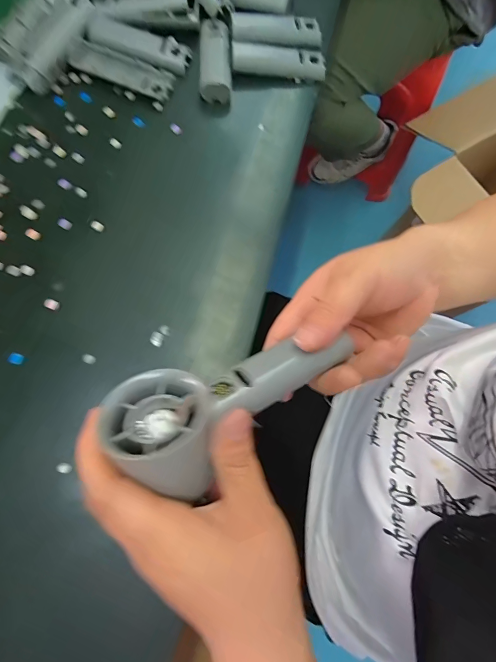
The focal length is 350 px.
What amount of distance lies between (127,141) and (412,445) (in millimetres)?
397

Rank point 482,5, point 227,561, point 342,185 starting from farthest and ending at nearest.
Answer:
point 342,185
point 482,5
point 227,561

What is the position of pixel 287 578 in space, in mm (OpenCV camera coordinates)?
(21, 127, 183)

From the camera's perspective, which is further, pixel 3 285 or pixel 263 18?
pixel 263 18

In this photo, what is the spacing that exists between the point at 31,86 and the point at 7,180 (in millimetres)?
109

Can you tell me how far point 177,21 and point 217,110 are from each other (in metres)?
0.114

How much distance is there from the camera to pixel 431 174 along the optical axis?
2.350ft

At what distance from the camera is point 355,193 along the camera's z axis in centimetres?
125.6

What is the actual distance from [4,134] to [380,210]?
125.7 cm

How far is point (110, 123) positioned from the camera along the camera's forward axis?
0.352 metres

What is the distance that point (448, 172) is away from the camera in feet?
2.374

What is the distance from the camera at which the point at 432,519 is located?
27.2 cm

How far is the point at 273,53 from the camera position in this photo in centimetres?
37.0

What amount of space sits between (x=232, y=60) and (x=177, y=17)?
0.271ft

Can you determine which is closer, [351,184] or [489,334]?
[489,334]

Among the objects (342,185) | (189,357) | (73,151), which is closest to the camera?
(189,357)

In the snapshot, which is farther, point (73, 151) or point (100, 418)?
point (73, 151)

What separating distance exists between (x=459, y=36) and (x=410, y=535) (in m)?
0.955

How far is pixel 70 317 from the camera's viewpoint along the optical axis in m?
0.301

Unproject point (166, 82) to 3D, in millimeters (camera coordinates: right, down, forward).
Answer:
(-86, -266, 362)

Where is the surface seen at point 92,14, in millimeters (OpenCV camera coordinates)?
(-167, -340, 361)

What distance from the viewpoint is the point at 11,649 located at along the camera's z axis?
0.358 meters

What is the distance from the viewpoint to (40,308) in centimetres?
29.7
